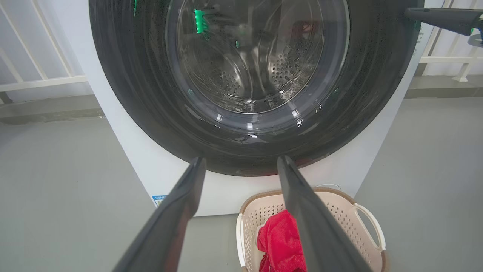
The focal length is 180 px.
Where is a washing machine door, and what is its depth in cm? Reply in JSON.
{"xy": [125, 95], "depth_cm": 30.5}
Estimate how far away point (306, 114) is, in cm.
38.9
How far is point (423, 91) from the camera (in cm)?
124.2
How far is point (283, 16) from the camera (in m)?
0.296
